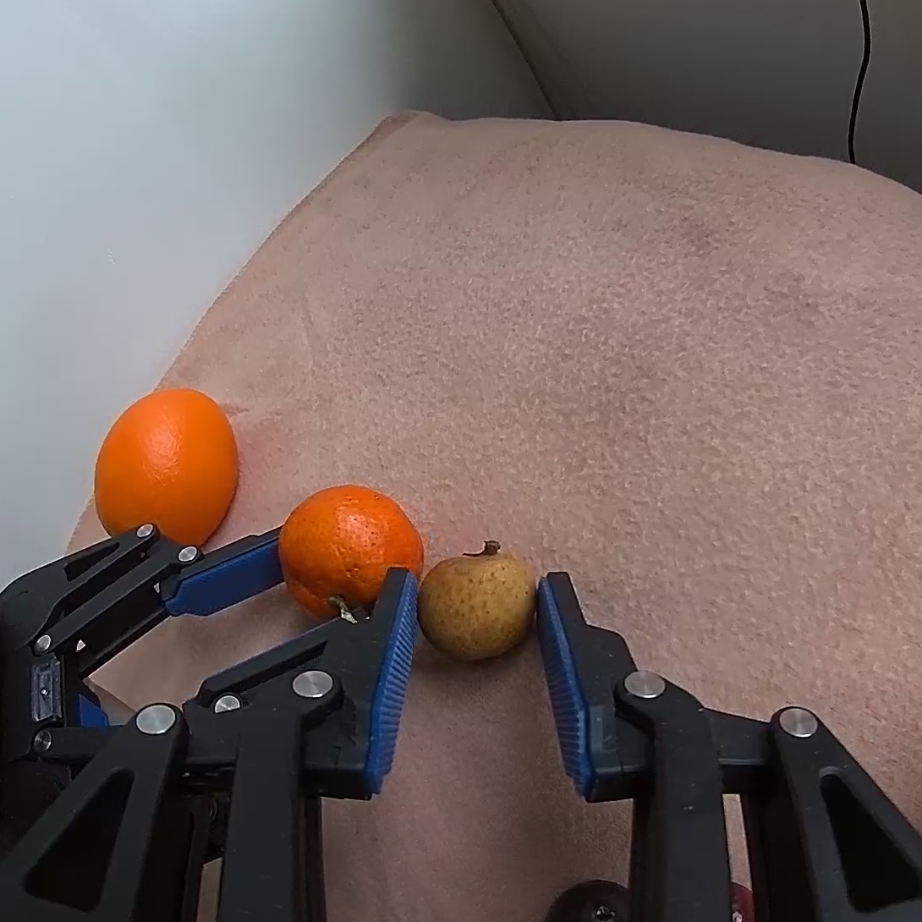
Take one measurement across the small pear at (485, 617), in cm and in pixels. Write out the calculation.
Physical size ≈ 2.7 cm
Endpoints: (460, 556), (501, 656)
Size in pixels = √((501 - 460)² + (656 - 556)²) = 108 px
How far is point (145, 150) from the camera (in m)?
0.203
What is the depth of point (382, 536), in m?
0.129
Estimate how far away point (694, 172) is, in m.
0.160
